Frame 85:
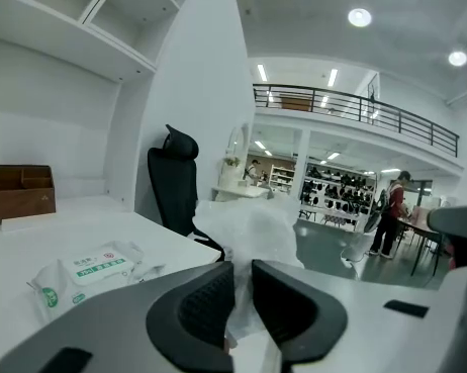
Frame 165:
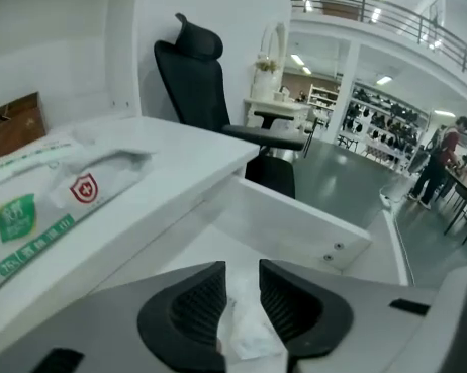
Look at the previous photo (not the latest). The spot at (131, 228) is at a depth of 0.38m.
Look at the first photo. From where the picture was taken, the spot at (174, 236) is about 0.41m away.
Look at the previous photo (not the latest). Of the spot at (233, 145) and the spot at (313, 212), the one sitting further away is the spot at (313, 212).
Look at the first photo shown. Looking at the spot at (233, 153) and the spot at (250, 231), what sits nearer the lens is the spot at (250, 231).
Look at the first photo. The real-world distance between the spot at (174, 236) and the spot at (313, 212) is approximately 4.26m.
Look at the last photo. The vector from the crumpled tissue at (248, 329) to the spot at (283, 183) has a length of 0.68m.
